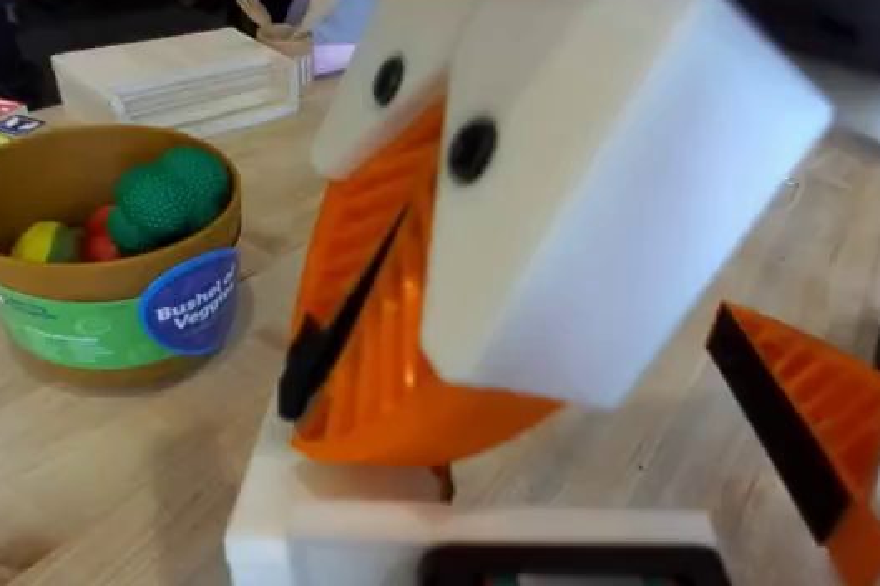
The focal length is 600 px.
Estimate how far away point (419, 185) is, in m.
0.137
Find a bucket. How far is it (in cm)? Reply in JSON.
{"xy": [68, 312], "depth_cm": 29.1}
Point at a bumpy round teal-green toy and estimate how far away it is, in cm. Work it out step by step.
Location: (171, 190)
Opposite edges: (108, 227), (224, 169)
Size in pixels = √((224 − 108)² + (227 − 169)²) = 130 px
Physical size ≈ 6.8 cm
Distance = focal length × physical size ÷ size in pixels = 600 × 6.8 ÷ 130 = 31.4 cm
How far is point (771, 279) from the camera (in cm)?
51.6
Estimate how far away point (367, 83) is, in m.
0.153
